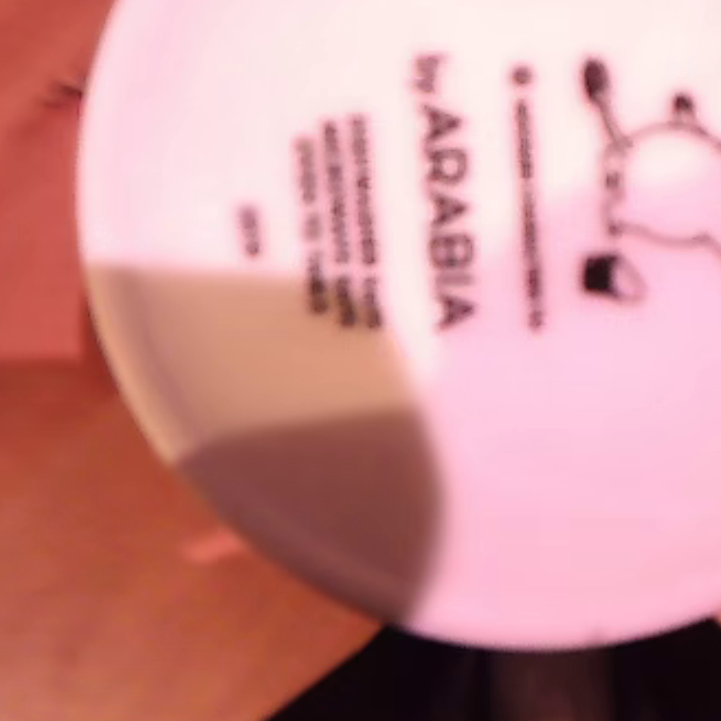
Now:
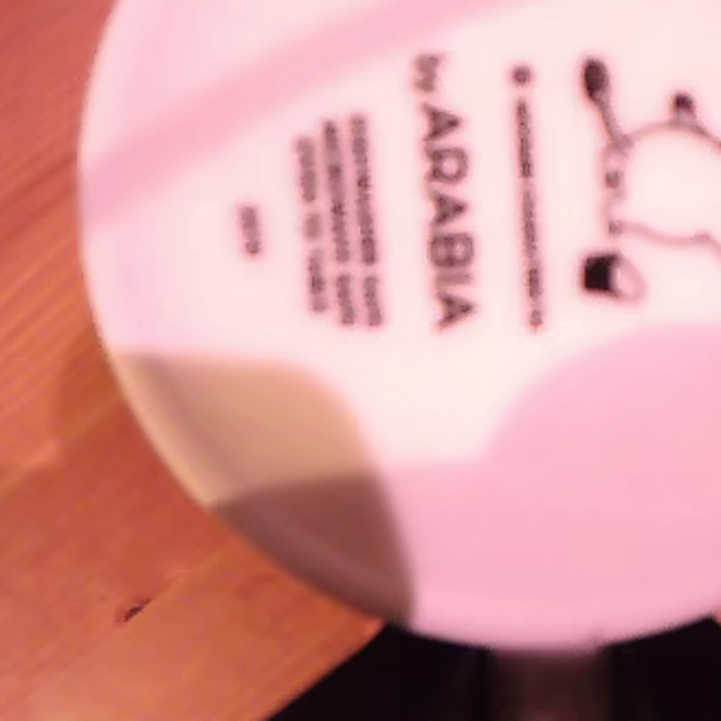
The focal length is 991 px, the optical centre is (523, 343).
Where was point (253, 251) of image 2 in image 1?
moved
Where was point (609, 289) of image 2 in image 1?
moved
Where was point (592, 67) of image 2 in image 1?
moved
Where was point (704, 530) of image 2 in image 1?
moved
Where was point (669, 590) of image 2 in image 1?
moved
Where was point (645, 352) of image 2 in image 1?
moved
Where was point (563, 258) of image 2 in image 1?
moved
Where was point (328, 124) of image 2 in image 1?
moved
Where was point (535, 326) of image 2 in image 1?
moved
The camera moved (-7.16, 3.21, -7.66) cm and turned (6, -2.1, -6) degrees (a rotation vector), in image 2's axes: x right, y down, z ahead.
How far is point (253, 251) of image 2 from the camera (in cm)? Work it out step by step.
Match in image 1: it moved, so can't triangulate
Depth ≈ 8.0 cm
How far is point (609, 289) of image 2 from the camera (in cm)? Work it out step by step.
Match in image 1: it moved, so can't triangulate
Depth ≈ 8.1 cm
